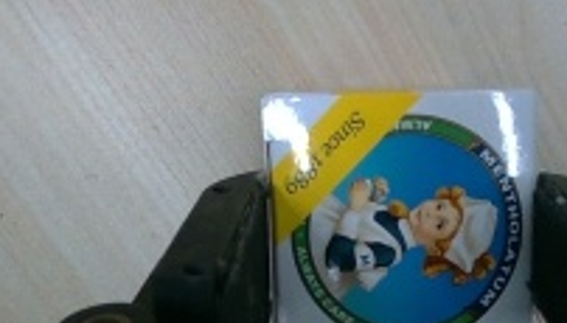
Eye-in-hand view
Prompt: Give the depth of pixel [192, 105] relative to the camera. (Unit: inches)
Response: Around 6.3 inches

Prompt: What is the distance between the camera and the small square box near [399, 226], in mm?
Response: Around 99 millimetres

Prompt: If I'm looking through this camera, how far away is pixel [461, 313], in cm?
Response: Around 10.0 centimetres

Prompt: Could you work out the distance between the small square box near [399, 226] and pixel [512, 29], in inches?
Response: Around 3.1 inches

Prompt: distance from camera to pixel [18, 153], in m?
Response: Around 0.163 metres

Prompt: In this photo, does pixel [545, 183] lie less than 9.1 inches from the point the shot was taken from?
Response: Yes

